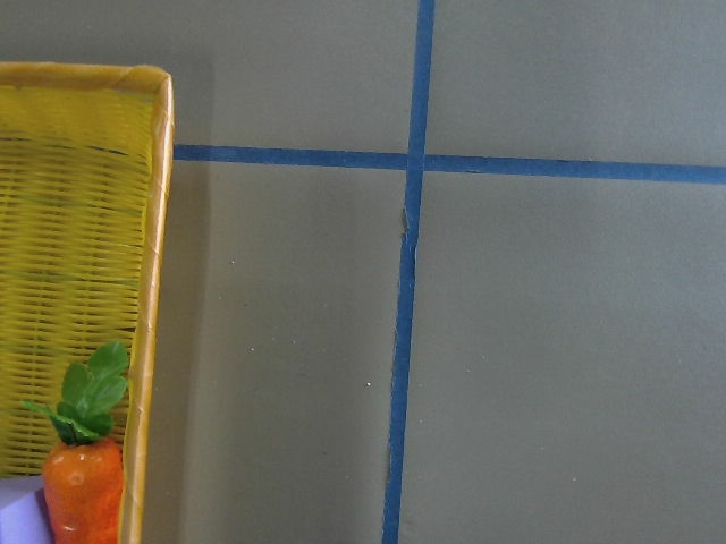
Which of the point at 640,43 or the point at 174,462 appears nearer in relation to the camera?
the point at 640,43

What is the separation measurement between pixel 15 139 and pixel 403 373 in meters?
0.294

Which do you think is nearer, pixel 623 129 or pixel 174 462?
pixel 623 129

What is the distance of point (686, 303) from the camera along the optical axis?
31.4cm

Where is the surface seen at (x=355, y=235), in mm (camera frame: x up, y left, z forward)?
(22, 6, 332)

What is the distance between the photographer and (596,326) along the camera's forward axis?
0.319m

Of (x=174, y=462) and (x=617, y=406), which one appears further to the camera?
(x=174, y=462)

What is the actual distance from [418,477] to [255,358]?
0.417 ft

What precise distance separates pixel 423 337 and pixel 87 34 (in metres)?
0.298

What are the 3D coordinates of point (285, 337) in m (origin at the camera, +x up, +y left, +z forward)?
(-0.043, 0.051, 0.336)

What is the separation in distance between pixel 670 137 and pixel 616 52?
61 millimetres

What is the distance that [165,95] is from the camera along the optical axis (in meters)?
0.277

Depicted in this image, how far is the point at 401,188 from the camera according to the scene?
1.080 feet

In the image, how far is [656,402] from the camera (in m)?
0.316

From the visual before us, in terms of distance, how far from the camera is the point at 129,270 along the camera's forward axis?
33.8 cm

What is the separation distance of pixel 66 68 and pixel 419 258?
0.735 feet

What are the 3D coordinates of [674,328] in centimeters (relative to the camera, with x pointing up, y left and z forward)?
(-3.5, -18.6, 31.5)

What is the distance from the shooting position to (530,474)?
0.324m

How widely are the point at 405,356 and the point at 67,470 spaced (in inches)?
8.20

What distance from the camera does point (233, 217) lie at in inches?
13.29

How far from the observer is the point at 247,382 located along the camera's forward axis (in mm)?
338
